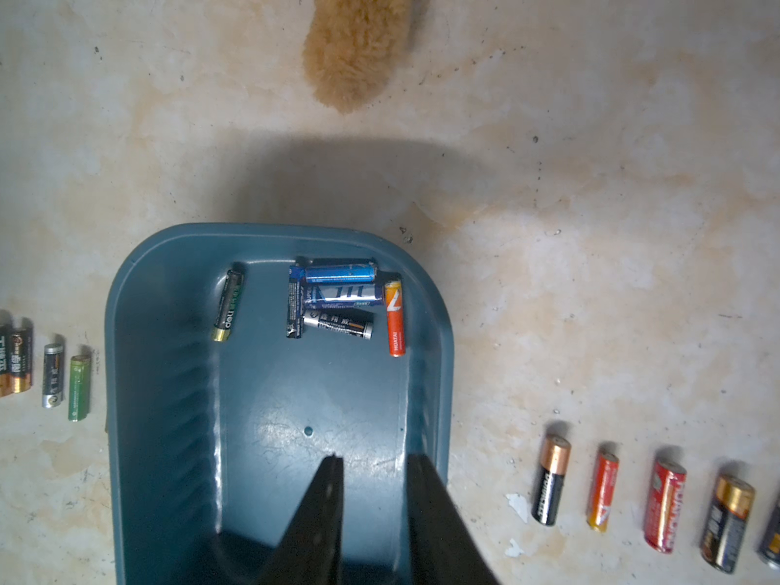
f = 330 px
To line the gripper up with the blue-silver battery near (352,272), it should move 1 cm to the left and 1 cm up.
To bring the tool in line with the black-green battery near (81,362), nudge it left.
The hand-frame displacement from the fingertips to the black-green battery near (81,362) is 20 cm to the left, 6 cm down and 12 cm forward.
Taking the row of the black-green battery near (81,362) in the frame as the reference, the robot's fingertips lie below it.
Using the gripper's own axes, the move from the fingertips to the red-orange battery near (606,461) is 14 cm to the right, 8 cm down and 7 cm forward.
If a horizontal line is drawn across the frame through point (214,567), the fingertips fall above it.
